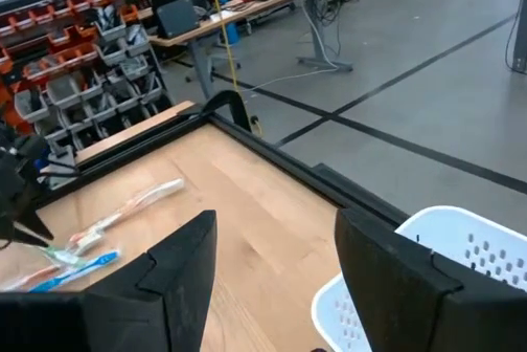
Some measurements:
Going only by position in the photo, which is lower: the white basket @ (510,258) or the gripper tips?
the white basket @ (510,258)
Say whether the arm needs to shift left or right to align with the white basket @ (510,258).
right
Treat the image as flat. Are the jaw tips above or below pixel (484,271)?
above
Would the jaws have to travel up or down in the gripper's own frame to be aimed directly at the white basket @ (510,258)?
down
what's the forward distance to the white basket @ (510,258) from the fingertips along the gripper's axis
roughly 9.9 centimeters
